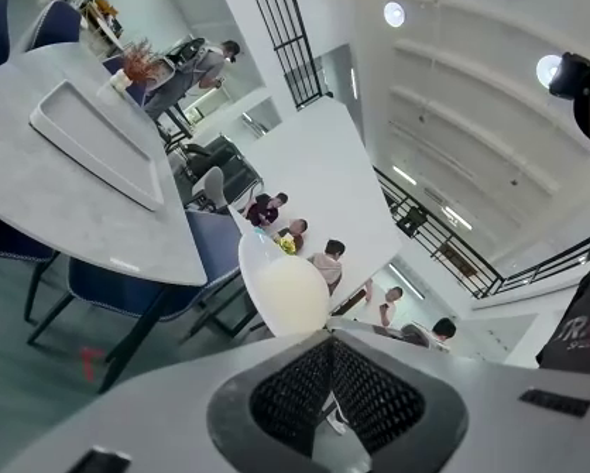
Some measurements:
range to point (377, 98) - 5.1 m
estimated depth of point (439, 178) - 5.4 m
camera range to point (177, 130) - 2.9 m
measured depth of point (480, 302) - 2.9 m
